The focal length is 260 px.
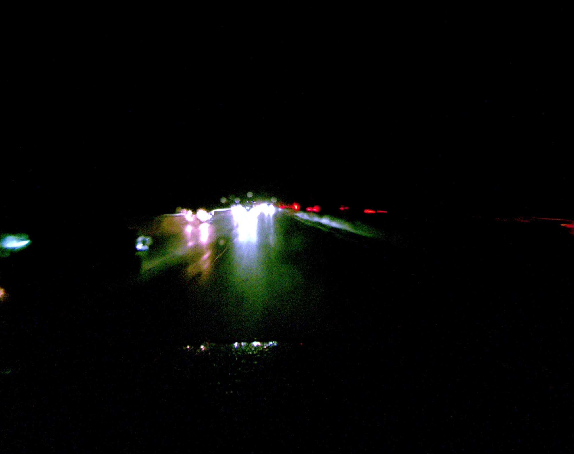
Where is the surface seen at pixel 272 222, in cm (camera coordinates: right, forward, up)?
(-129, 2295, 42)

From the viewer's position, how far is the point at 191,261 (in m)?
7.86

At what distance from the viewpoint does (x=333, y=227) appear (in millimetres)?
14128

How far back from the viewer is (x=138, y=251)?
5.76 metres

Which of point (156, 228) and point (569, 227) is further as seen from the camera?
point (156, 228)

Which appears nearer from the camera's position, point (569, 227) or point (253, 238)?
point (253, 238)

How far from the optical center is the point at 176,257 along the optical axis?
8393 millimetres

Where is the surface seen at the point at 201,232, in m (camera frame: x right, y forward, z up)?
(-5.49, 16.33, -0.38)

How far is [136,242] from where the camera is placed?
19.0 feet

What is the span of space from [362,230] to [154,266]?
7174 mm

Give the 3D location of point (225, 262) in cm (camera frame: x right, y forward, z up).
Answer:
(-186, 776, -105)

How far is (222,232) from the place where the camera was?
16236 millimetres

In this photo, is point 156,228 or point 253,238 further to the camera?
point 156,228

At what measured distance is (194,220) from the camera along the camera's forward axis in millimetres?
26715

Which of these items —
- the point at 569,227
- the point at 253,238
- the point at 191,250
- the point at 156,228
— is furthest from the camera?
the point at 156,228

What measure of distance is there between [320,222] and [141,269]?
42.4 feet

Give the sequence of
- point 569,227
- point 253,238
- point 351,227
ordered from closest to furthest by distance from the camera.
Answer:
1. point 351,227
2. point 253,238
3. point 569,227

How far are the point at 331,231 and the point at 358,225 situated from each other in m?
3.54

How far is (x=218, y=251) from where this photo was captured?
31.6ft

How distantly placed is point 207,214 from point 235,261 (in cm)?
2079

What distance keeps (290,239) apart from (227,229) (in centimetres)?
766

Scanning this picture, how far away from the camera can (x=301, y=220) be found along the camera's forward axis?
2545 cm

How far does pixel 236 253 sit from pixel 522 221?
61.4 ft
